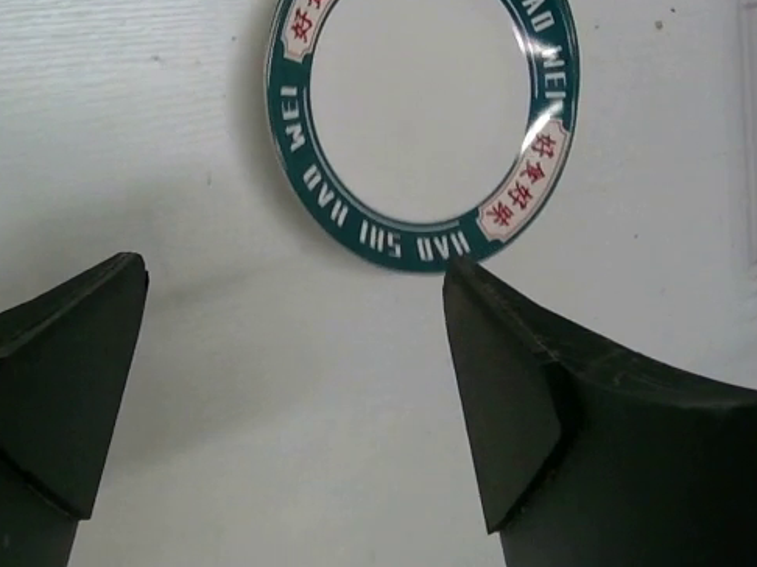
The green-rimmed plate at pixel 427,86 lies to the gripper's right.
